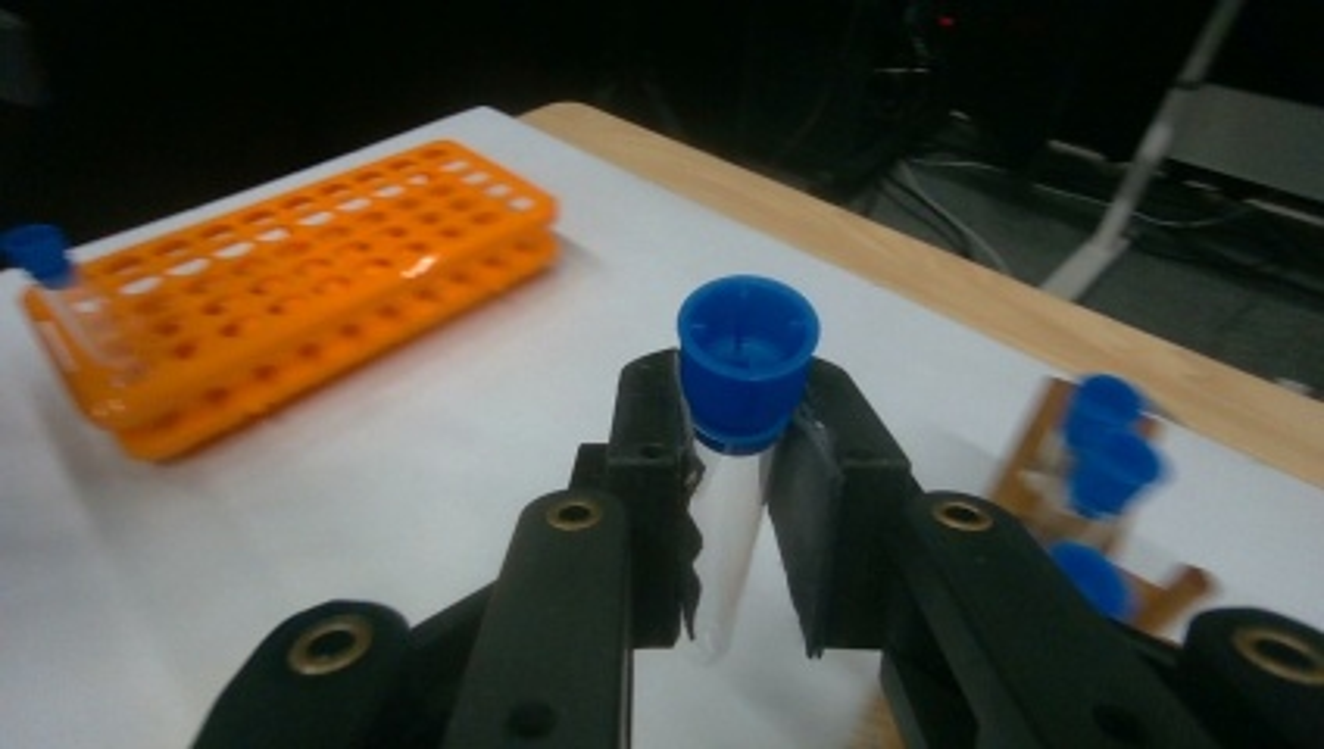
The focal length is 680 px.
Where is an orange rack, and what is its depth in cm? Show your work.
Location: (313, 282)
Edge pixels: (69, 389), (521, 176)
Span in pixels = sqrt((521 - 69)**2 + (389 - 176)**2) = 500 px
Real span ~ 24.1 cm
Depth = focal length * real span / span in pixels = 680 * 24.1 / 500 = 32.8 cm
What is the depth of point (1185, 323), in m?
1.38
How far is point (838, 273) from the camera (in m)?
0.42
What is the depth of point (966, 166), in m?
1.88
